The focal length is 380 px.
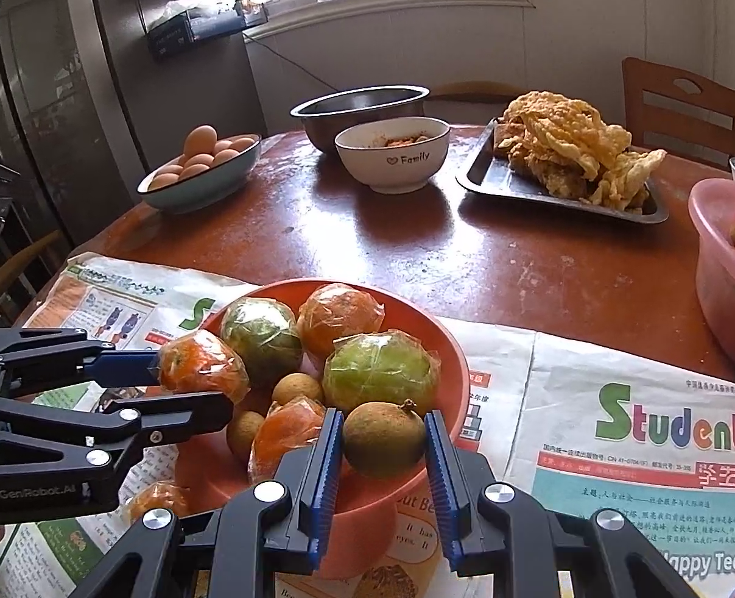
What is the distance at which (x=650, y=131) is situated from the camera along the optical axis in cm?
67.2

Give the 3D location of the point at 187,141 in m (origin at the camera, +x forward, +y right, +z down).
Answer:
(0.452, -0.255, -0.227)

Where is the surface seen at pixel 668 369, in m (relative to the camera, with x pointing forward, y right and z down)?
(0.148, 0.159, 0.034)

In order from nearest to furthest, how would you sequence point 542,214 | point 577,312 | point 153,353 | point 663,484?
point 663,484 < point 153,353 < point 577,312 < point 542,214

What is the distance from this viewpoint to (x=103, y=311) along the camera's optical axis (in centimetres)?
29.8

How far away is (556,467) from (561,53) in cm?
114.8

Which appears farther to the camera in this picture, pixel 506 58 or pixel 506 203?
pixel 506 58

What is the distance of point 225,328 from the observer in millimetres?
186

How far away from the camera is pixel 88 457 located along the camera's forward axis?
0.257 ft

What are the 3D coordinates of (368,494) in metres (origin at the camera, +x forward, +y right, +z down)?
(0.129, 0.000, 0.075)

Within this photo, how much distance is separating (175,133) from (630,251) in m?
0.995

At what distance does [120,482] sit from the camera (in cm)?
8.5

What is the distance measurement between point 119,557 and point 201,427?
0.298 ft

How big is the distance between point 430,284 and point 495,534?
0.639 ft

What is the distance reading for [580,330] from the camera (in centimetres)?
19.5

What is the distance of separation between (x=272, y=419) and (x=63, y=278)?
436 mm

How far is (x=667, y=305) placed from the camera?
0.639 ft

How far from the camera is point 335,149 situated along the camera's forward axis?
1.487ft

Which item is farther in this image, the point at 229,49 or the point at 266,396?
the point at 229,49

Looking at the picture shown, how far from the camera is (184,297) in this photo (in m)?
0.273

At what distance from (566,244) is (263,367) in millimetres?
234

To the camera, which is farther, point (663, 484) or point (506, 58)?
point (506, 58)

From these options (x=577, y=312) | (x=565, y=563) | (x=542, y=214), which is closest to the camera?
(x=565, y=563)
